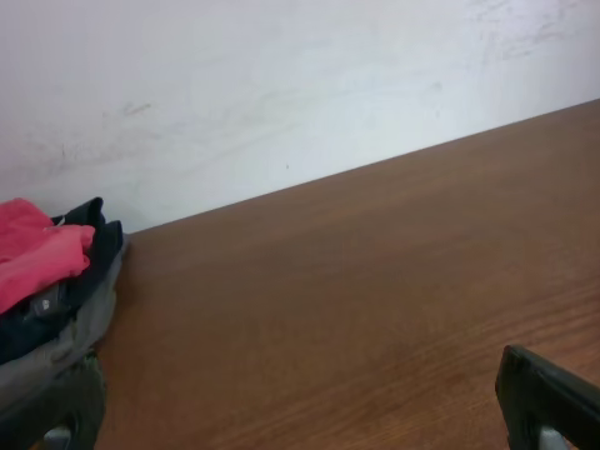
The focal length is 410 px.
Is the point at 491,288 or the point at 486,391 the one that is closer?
the point at 486,391

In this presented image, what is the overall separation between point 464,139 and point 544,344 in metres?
0.461

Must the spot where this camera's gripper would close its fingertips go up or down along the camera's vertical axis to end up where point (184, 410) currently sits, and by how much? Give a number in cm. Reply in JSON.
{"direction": "down", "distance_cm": 10.8}

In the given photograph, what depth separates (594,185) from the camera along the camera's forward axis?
18.88 inches

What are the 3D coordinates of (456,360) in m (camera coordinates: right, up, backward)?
(0.117, -0.101, -0.301)

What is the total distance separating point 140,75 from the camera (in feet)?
1.728

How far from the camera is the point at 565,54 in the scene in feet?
2.227

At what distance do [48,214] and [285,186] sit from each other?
342 mm

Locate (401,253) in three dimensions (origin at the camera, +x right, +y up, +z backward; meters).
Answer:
(0.110, -0.030, -0.436)

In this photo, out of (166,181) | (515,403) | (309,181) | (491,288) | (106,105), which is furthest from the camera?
(309,181)

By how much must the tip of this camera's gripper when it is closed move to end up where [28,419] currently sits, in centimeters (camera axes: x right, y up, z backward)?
(-4.7, 0.0, 2.5)

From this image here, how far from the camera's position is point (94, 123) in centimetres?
53.6

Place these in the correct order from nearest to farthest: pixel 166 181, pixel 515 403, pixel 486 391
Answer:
pixel 515 403 → pixel 486 391 → pixel 166 181

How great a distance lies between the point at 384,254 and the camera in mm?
439

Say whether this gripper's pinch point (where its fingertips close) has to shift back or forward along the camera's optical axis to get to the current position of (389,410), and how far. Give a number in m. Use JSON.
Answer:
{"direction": "forward", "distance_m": 0.181}

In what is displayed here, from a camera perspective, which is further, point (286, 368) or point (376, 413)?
point (286, 368)

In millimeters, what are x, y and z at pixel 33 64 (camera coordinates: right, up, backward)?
(-324, 195, -492)

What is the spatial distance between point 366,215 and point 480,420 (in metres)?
0.300

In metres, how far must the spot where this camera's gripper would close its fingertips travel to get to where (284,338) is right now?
0.270

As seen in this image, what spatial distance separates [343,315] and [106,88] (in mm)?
417

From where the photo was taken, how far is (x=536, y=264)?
377mm

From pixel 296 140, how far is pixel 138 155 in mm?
229

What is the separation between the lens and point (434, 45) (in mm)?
613

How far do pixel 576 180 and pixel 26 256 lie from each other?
0.619m

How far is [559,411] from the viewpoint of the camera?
0.238ft

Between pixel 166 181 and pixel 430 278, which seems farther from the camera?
pixel 166 181

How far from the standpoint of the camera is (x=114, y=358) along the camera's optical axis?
37.6 cm
